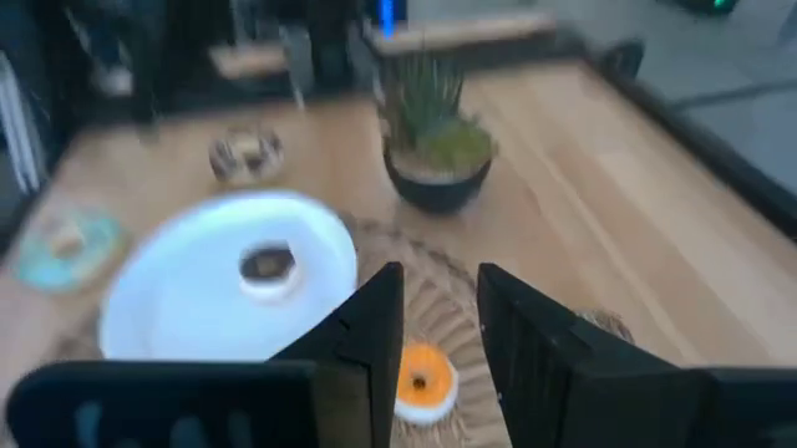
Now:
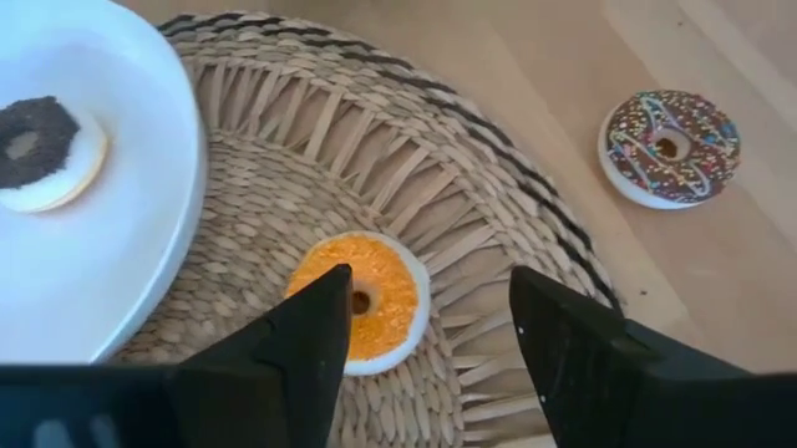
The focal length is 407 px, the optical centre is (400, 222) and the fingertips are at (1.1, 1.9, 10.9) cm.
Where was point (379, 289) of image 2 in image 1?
[433, 374]
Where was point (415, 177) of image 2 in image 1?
[459, 328]
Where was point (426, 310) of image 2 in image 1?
[454, 394]
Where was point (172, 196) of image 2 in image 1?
[332, 300]
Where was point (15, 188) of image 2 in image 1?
[257, 283]
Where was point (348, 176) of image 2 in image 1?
[422, 320]
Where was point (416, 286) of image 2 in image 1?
[452, 376]
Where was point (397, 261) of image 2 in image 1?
[444, 363]
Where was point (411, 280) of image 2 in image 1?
[449, 372]
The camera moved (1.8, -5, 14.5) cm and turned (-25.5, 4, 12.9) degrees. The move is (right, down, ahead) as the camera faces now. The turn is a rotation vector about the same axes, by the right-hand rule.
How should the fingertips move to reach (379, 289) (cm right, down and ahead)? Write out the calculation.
Match in image 1: (433, 374)
Lens distortion: small
With the camera's turn undone = (433, 374) rotated by (25.5, -4, -12.9) degrees = (414, 180)
Shift in y = 180 - 289 = -109 px
Pixels from centre = 180 - 222 = -42 px
Depth = (focal length * move down - pixels from centre * move ahead) / shift = (407 * (-5) - (-42) * 14.5) / (-109) = (-2035 - (-609)) / (-109) = -1426 / (-109) = 13.1 cm
Right of the camera = (x - centre x) * depth / focal length = (379 - 400) * 13.1 / 407 = -0.7 cm
Down from the camera = (y - centre y) * depth / focal length = (289 - 222) * 13.1 / 407 = 2.2 cm
From the fingertips = (right, down, depth) - fingertips = (-0.7, 2.2, 13.1) - (1.1, 1.9, 10.9) = (-1.8, 0.3, 2.2) cm
If I closed now, would that point be between the fingertips? no
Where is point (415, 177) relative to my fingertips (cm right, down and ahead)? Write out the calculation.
Match in image 1: (459, 328)
Lens distortion: small
With the camera's turn undone = (459, 328) rotated by (25.5, -4, -12.9) degrees = (431, 132)
Shift in y = 132 - 177 = -45 px
Pixels from centre = 132 - 222 = -90 px
Depth = (focal length * move down - pixels from centre * move ahead) / shift = (407 * (-5) - (-90) * 14.5) / (-45) = (-2035 - (-1305)) / (-45) = -730 / (-45) = 16.2 cm
Right of the camera = (x - centre x) * depth / focal length = (415 - 400) * 16.2 / 407 = 0.6 cm
Down from the camera = (y - centre y) * depth / focal length = (177 - 222) * 16.2 / 407 = -1.8 cm
From the fingertips = (right, down, depth) - fingertips = (0.6, -1.8, 16.2) - (1.1, 1.9, 10.9) = (-0.5, -3.7, 5.3) cm
If I closed now, would that point be between the fingertips? no
